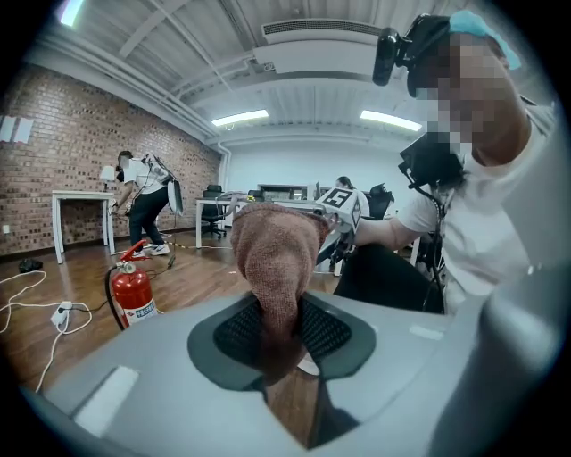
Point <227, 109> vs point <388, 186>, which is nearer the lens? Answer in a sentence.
It's point <227, 109>.

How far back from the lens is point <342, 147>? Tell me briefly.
Estimated at 3.08 m.

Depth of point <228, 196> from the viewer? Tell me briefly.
1.59 m, roughly.

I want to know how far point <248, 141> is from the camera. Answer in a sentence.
It's roughly 3.00 m from the lens.

